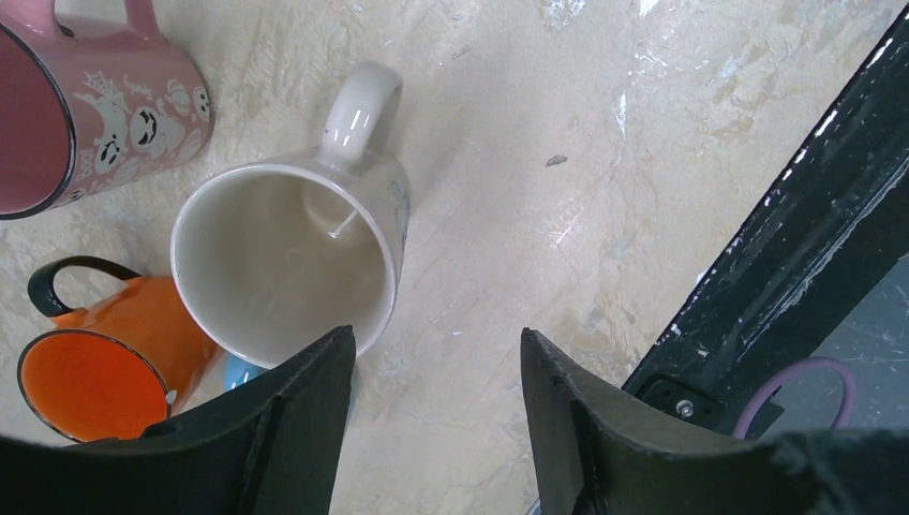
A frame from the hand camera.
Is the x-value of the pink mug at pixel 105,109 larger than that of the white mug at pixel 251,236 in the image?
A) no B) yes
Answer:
A)
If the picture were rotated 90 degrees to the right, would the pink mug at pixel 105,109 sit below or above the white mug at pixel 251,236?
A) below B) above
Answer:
B)
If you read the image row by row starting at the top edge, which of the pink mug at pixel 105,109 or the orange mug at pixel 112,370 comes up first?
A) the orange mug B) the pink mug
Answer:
B)
